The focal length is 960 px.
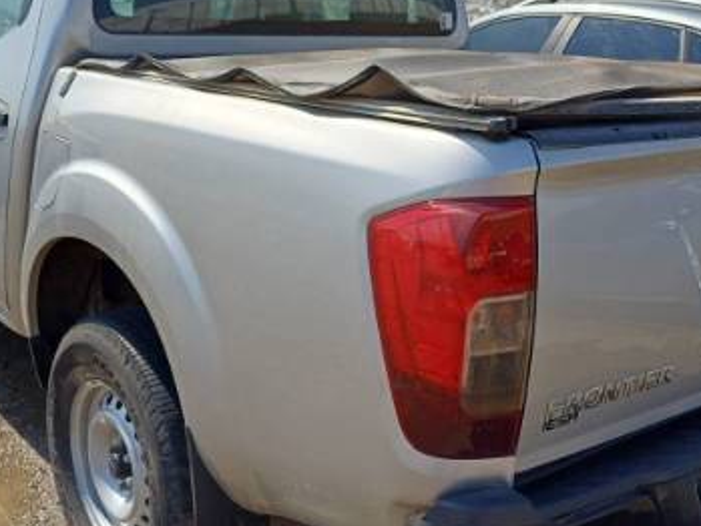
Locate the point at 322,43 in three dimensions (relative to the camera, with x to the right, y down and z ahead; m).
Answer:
(-0.11, -0.85, 3.70)

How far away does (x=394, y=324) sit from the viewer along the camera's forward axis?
1767 millimetres

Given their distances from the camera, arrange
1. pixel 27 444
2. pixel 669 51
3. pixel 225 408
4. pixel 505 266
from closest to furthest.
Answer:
pixel 505 266 → pixel 225 408 → pixel 27 444 → pixel 669 51

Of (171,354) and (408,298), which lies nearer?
(408,298)

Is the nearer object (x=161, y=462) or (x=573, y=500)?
(x=573, y=500)

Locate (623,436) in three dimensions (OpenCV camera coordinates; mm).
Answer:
(588, 374, 2047)

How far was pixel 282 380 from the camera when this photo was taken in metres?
1.99

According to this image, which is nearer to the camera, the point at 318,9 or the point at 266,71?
the point at 266,71

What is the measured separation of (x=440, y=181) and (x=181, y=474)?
107 cm

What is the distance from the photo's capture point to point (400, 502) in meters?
1.85

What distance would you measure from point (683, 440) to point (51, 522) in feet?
6.87

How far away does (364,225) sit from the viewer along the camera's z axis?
70.5 inches

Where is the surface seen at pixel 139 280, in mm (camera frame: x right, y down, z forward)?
(-523, 43, 2379)

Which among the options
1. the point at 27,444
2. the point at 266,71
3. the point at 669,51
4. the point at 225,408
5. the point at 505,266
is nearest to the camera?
the point at 505,266

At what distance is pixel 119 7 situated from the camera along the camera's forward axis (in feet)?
10.2

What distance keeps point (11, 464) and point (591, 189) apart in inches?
102

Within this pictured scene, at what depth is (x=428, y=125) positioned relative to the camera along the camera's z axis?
1818mm

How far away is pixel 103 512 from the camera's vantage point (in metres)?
2.81

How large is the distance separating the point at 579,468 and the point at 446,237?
24.0 inches

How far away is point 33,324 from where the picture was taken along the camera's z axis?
3.12 m

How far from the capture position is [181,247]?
222cm

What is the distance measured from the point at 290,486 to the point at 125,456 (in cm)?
86

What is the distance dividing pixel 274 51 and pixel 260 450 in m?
1.87
